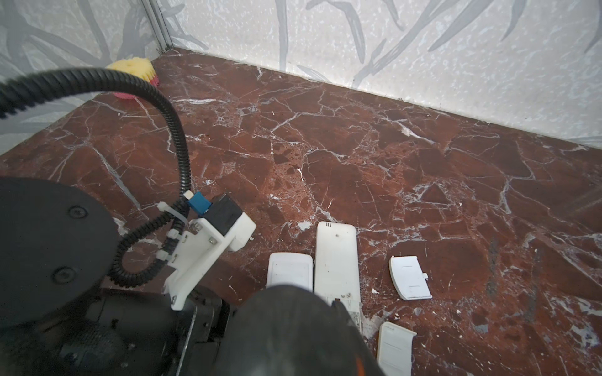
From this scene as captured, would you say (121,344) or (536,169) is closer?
(121,344)

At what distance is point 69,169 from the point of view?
1.188 ft

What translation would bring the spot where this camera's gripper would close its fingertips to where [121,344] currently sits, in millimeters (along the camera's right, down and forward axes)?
(-100, 35, 30)

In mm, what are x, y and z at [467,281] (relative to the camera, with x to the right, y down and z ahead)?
(223, 111, 271)

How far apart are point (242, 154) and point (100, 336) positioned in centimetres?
30.4

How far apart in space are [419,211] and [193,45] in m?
0.729

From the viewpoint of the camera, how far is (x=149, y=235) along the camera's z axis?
298 millimetres

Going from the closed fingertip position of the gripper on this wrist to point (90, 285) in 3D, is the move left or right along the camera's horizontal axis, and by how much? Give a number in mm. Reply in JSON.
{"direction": "left", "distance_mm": 77}

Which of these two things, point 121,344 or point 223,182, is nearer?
point 121,344

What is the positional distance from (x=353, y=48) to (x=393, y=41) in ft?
0.276

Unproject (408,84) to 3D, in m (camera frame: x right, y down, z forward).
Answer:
(0.272, -0.234, 0.501)

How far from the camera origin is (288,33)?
0.524m

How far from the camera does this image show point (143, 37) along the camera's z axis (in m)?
0.611

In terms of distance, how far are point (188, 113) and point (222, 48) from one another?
0.921 ft

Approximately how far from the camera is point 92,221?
94 mm

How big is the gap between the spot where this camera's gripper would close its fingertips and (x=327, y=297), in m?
0.170

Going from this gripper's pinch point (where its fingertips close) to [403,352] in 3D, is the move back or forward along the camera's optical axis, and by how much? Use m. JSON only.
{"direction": "back", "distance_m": 0.029}

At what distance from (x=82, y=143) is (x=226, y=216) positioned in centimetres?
40.9

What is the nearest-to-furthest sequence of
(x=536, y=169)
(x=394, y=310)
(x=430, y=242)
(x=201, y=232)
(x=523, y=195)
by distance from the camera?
(x=201, y=232) < (x=394, y=310) < (x=430, y=242) < (x=523, y=195) < (x=536, y=169)

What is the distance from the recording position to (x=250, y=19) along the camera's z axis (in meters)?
0.534

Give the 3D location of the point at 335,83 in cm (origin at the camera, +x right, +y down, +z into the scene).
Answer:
(11.2, -26.4, 56.3)

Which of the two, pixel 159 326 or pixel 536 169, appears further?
pixel 536 169

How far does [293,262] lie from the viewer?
0.864 feet

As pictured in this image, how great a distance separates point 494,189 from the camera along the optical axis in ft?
1.167

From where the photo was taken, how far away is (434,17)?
1.338 feet

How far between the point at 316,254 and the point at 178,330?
16.5 centimetres

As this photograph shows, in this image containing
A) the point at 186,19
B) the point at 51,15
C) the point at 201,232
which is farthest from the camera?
the point at 186,19
